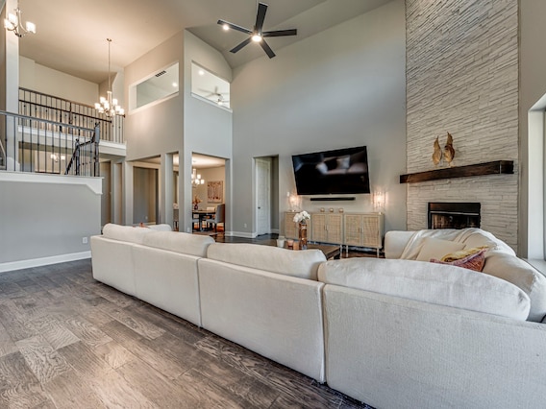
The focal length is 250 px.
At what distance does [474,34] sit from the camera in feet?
12.2

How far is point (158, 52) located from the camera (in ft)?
23.1

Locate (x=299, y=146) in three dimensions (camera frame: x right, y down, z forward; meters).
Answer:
(0.70, -1.53, 6.58)

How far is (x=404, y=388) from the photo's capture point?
3.88 ft

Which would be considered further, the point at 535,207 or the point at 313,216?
the point at 313,216

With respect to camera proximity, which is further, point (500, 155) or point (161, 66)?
point (161, 66)

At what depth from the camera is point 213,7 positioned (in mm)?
5725

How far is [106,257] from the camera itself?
3097 mm

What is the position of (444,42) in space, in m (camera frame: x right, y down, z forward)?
(2.87, -2.71, 4.19)

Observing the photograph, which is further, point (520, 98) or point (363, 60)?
point (363, 60)

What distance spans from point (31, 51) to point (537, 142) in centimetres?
1197

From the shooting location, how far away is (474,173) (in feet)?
11.7

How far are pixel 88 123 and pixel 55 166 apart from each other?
1.89 metres

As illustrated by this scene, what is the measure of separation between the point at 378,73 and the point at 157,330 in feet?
19.9

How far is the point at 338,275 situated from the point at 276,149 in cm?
590

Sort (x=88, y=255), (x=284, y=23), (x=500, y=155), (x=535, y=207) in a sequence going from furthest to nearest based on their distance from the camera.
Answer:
(x=284, y=23) → (x=88, y=255) → (x=500, y=155) → (x=535, y=207)

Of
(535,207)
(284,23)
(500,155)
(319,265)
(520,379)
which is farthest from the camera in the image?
(284,23)

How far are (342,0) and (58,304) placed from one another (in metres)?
7.23

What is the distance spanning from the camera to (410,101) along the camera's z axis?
4.96m

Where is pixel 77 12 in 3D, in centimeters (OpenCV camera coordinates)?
(-458, -451, 580)

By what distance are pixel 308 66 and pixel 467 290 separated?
657 centimetres

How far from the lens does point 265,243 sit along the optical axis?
5471 mm

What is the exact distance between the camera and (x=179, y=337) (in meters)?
2.03
